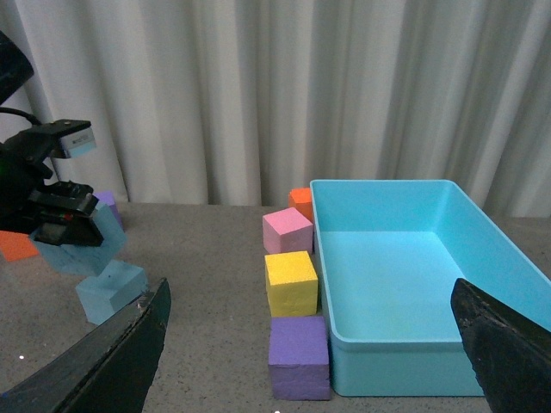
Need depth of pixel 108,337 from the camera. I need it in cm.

7.3

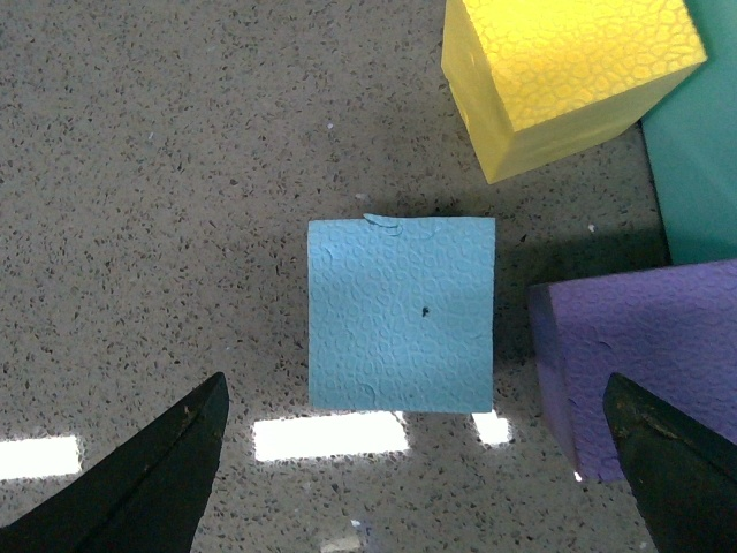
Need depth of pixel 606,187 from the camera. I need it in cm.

18.9

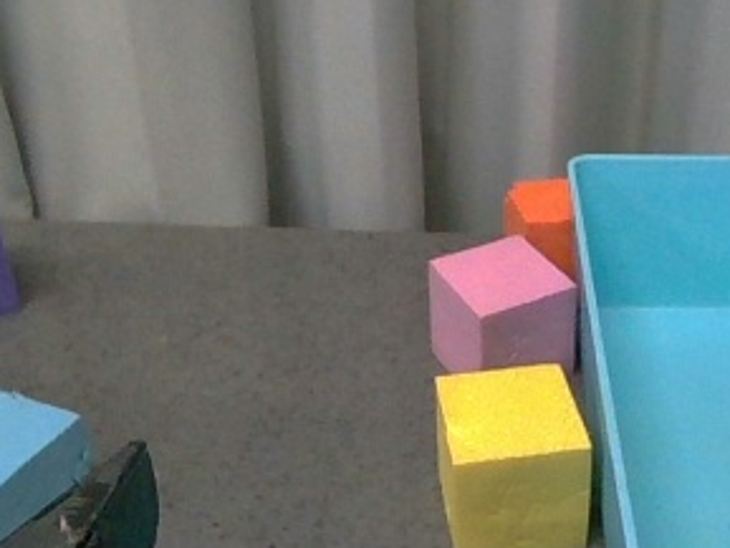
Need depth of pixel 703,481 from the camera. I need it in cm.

48.1

